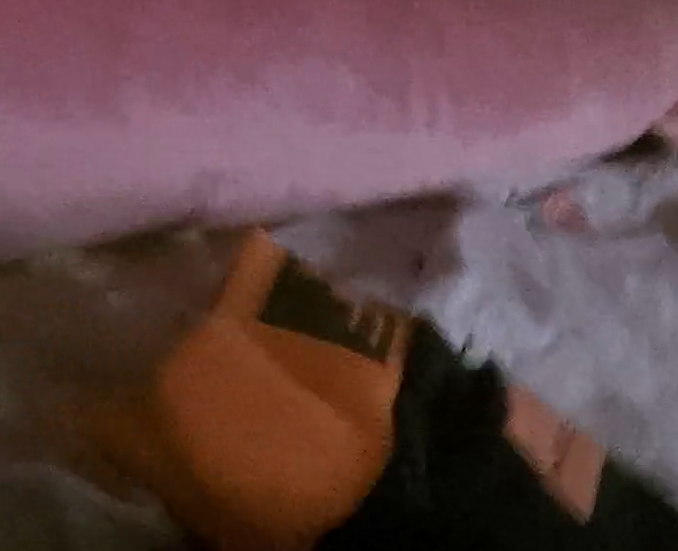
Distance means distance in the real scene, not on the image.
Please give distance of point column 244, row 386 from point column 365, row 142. approx. 92 mm
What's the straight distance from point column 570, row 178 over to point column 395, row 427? approx. 281 mm
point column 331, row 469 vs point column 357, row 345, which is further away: point column 357, row 345
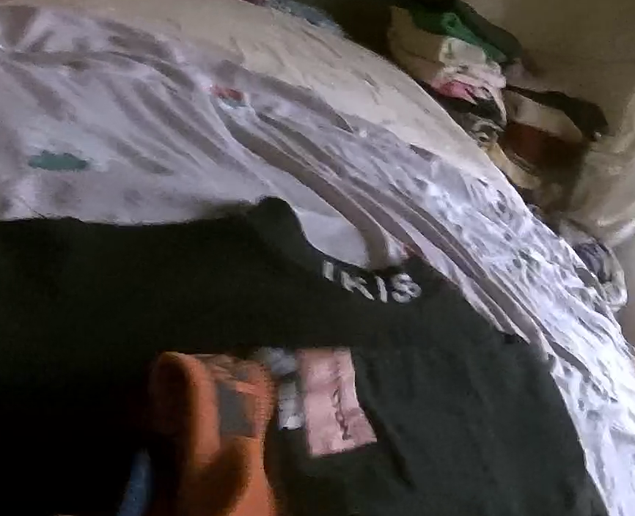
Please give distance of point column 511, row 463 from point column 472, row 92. approx. 1608 mm
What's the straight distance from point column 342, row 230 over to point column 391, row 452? approx. 187 mm
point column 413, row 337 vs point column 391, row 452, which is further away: point column 413, row 337
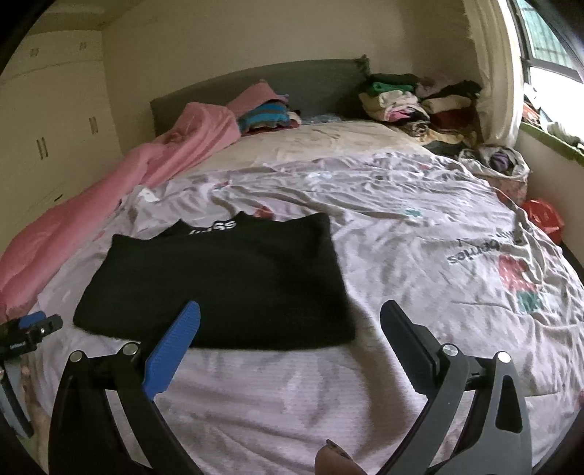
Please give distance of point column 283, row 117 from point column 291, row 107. approx. 311 mm
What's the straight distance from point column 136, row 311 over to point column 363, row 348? approx. 281 mm
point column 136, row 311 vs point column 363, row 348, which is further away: point column 136, row 311
